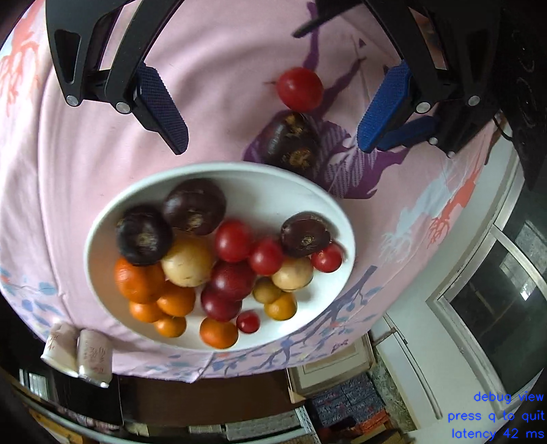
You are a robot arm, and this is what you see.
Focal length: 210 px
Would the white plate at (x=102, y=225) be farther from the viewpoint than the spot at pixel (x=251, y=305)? no
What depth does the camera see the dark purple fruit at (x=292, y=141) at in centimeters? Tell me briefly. Looks like 12.9 centimetres.
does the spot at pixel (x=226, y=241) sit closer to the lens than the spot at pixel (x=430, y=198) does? yes
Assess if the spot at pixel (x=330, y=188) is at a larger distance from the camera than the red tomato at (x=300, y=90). yes
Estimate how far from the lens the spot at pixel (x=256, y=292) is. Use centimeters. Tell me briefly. Looks like 19.8 centimetres.
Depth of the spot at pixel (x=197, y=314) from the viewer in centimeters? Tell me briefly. About 21.9 centimetres from the camera.
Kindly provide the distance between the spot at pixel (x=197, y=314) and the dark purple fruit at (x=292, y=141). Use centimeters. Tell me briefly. Roughly 21.6 centimetres in a straight line.
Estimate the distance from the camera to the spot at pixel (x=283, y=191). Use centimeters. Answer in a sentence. I'd estimate 15.4 centimetres.
